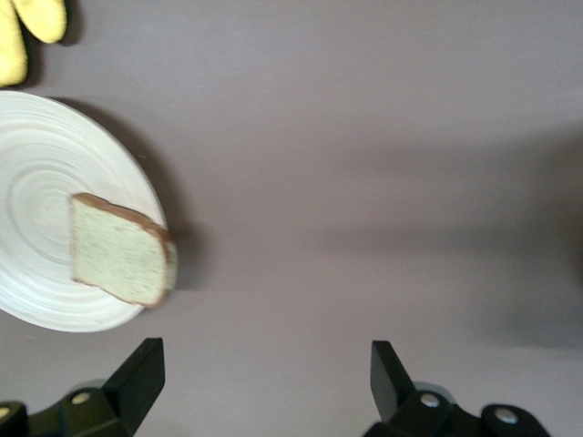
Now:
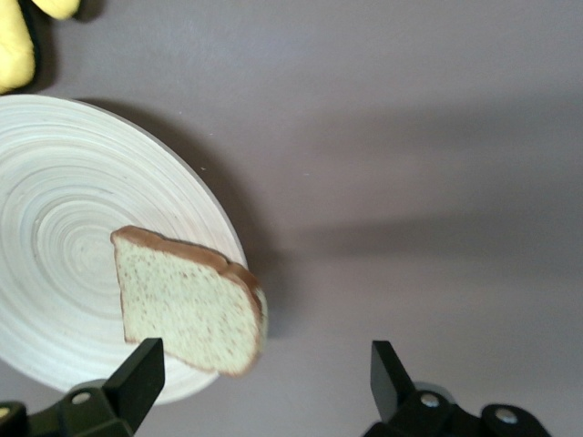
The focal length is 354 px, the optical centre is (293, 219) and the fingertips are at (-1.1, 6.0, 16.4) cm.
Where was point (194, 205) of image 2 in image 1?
[131, 180]
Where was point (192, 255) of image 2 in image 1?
[126, 215]
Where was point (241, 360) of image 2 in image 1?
[154, 294]
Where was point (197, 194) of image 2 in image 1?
[134, 173]
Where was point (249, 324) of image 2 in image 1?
[160, 266]
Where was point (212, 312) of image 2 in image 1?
[136, 257]
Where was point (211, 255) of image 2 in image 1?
[140, 216]
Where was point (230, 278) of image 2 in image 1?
[150, 232]
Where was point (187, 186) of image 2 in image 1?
[127, 166]
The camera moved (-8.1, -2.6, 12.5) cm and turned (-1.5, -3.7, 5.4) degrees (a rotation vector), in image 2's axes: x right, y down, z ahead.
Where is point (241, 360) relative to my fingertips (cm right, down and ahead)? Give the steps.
Match in image 1: (154, 294)
Lens distortion: small
Without the rotation = (154, 294) rotated by (1.5, 3.7, -5.4) degrees = (187, 294)
Shift in y = 294 − 360 = -66 px
Pixels from centre = 294 − 219 = 75 px
Depth = (focal length × move down − pixels from centre × move ahead) ÷ shift = (354 × (-2.6) − 75 × 12.5) ÷ (-66) = (-920.4 − 937.5) ÷ (-66) = -1857.9 ÷ (-66) = 28.2 cm
Right of the camera = (x − centre x) × depth ÷ focal length = (241 − 293) × 28.2 ÷ 354 = -4.1 cm
Down from the camera = (y − centre y) × depth ÷ focal length = (360 − 219) × 28.2 ÷ 354 = 11.2 cm
Offset = (right, down, depth) − fingertips = (-4.1, 11.2, 28.2) − (-1.1, 6.0, 16.4) = (-3.0, 5.2, 11.8) cm
Would the fingertips close on that exact spot? no
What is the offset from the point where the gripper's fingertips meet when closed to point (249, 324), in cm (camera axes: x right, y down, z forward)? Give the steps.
Match in image 1: (160, 266)
Lens distortion: small
Without the rotation = (160, 266) rotated by (1.5, 3.7, -5.4) degrees = (190, 267)
Shift in x = 190 − 249 = -59 px
Pixels from centre = 190 − 293 = -103 px
Depth = (focal length × move right − pixels from centre × move ahead) ÷ shift = (354 × (-8.1) − (-103) × 12.5) ÷ (-59) = (-2867.4 − (-1287.5)) ÷ (-59) = -1579.9 ÷ (-59) = 26.8 cm
Right of the camera = (x − centre x) × depth ÷ focal length = (249 − 293) × 26.8 ÷ 354 = -3.3 cm
Down from the camera = (y − centre y) × depth ÷ focal length = (324 − 219) × 26.8 ÷ 354 = 7.9 cm
Offset = (right, down, depth) − fingertips = (-3.3, 7.9, 26.8) − (-1.1, 6.0, 16.4) = (-2.2, 1.9, 10.4) cm
Would the fingertips close on that exact spot? no
